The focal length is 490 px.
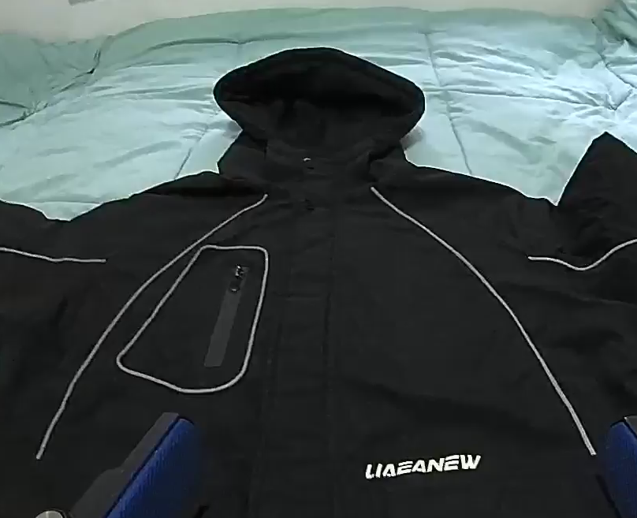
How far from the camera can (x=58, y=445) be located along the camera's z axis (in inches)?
12.23

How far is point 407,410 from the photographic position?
319 mm

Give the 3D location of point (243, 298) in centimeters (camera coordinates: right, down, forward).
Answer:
(-6.7, 3.4, 42.9)

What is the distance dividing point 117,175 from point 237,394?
1.356ft

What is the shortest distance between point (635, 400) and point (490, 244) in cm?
21.2

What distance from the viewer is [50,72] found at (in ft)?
3.076

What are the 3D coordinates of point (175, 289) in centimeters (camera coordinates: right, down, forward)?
(-13.3, 2.7, 44.2)

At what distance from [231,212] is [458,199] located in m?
0.254

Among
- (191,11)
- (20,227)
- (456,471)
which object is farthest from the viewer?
(191,11)

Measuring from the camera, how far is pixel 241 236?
50.3cm

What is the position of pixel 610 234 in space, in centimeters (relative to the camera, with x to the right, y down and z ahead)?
(26.9, -2.6, 39.8)

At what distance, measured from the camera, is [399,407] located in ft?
1.059

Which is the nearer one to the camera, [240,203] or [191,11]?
[240,203]

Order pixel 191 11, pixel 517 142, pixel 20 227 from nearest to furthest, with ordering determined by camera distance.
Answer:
pixel 20 227
pixel 517 142
pixel 191 11

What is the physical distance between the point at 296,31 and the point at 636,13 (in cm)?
75.0

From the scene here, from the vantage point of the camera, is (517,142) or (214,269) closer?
(214,269)

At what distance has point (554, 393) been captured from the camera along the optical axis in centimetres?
31.2

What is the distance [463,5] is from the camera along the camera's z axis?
0.980 m

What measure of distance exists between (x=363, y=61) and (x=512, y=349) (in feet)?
1.576

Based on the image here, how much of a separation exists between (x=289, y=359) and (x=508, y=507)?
192mm

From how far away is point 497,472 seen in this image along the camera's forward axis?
10.64 inches

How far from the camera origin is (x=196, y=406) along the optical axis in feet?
1.111

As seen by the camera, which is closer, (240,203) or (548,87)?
(240,203)
